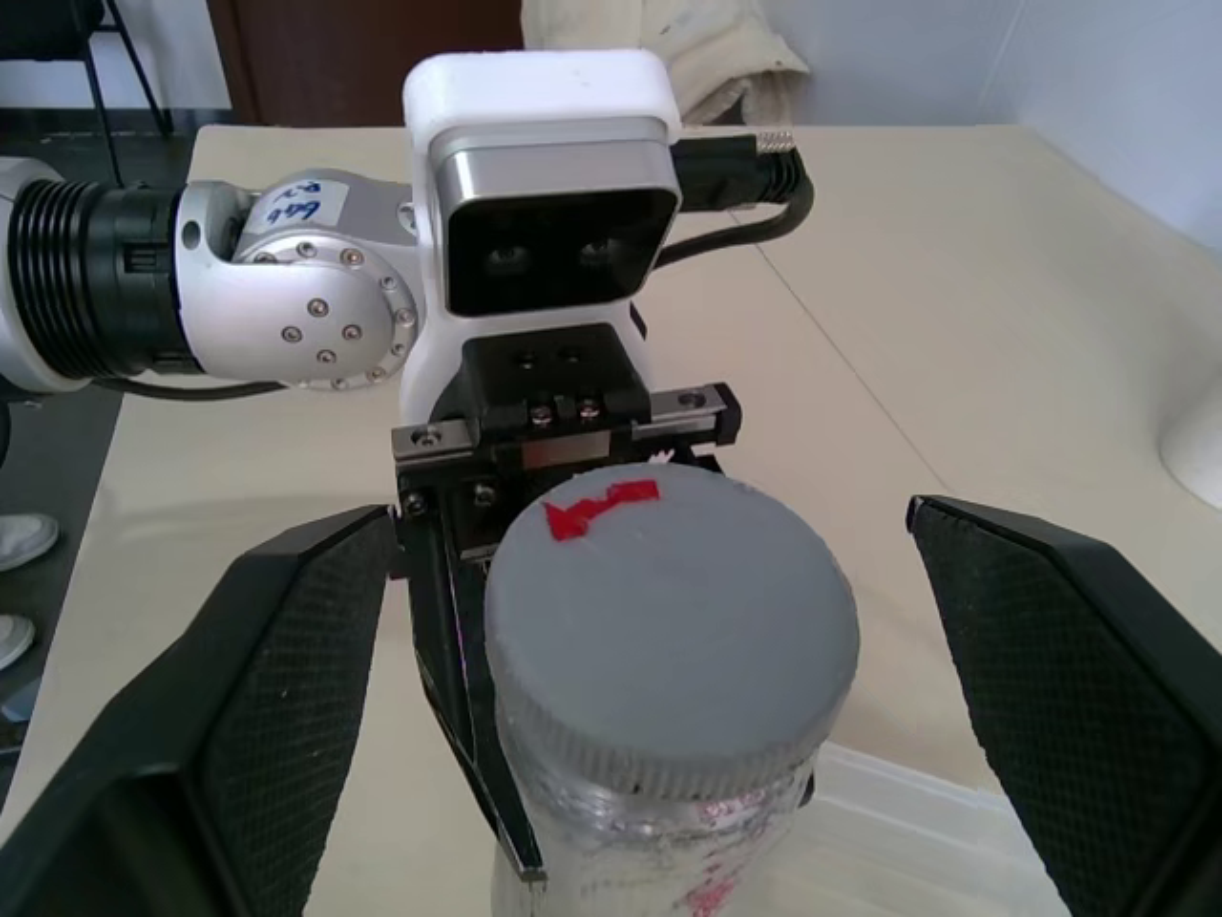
**Question:** the ribbed grey red-marked lid how wide
Report lengths in cm. Format: JSON
**Answer:** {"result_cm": 4.3}

